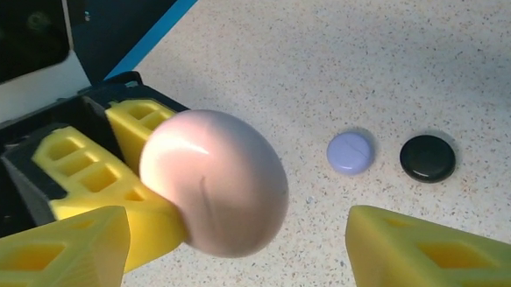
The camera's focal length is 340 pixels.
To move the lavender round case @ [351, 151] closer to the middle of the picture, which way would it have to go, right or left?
left
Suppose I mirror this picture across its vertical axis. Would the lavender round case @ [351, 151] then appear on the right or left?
left
